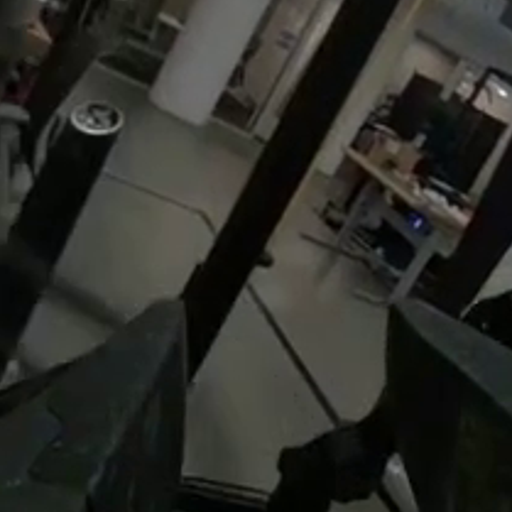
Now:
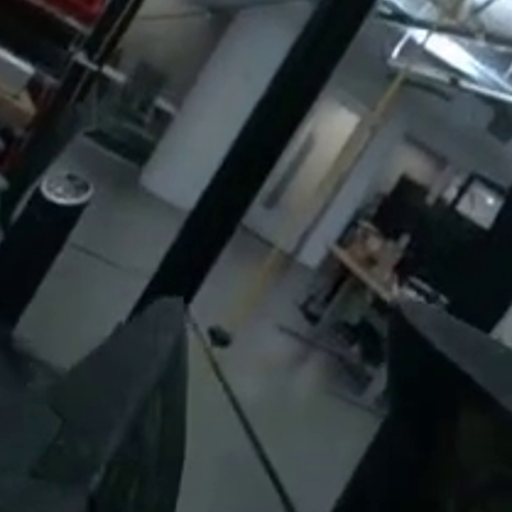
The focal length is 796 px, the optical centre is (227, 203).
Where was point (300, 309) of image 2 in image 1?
[320, 217]
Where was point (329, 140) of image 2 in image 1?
hidden
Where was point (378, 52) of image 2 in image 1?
out of view
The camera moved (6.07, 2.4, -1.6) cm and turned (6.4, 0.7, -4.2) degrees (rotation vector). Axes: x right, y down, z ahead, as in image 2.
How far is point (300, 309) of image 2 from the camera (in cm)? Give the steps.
Same point in image 1: (320, 217)
Lens distortion: small
With the camera's turn undone = (320, 217) rotated by (-6.4, -0.7, 4.2) degrees = (306, 313)
Shift in x = 306 - 300 = 6 px, too small to triangulate
Depth by eye: about 537.0 cm
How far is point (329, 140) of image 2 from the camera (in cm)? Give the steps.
Same point in image 1: hidden, so can't triangulate
Depth by eye: about 528.1 cm
